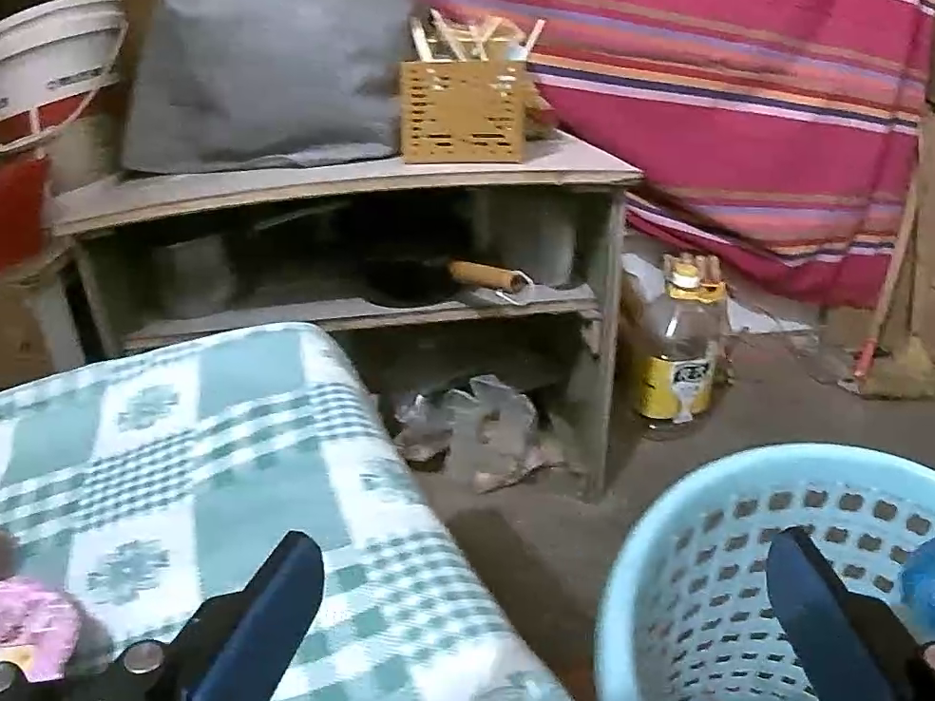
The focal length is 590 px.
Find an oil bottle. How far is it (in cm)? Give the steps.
Location: (681, 329)
Edges: (673, 436), (686, 258)
Size in pixels = √((686 − 673)² + (436 − 258)²) = 178 px
Actual size ≈ 34.8 cm
Distance from the camera = focal length × actual size ÷ size in pixels = 590 × 34.8 ÷ 178 = 115.3 cm
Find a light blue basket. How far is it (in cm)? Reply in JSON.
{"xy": [686, 620], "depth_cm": 31.8}
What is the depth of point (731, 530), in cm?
29.8
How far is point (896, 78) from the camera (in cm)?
108.6
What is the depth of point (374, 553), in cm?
24.9
